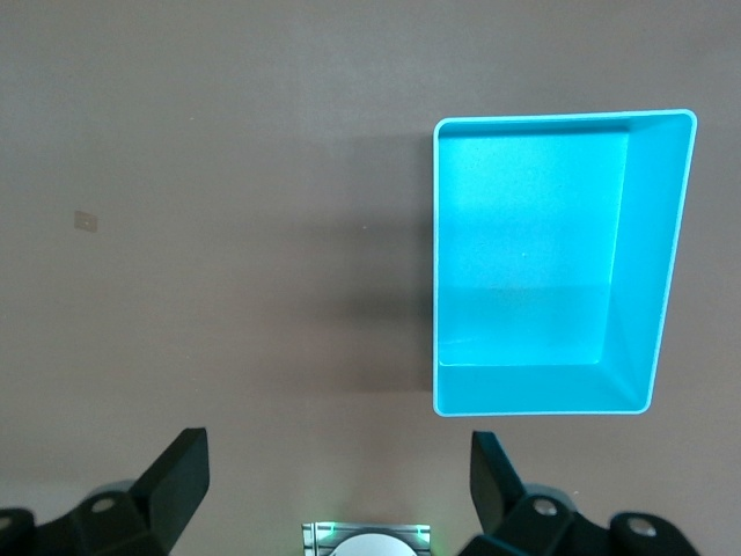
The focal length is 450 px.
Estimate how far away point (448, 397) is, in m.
0.532
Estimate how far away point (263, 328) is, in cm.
59.6
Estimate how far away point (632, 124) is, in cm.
48.0
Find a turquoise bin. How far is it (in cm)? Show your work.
Pixel: (648, 266)
Edges: (433, 263), (674, 263)
Size in pixels = 674 − 433 = 241 px
Real size ≈ 25.4 cm
Distance = focal length × real size ÷ size in pixels = 450 × 25.4 ÷ 241 = 47.4 cm
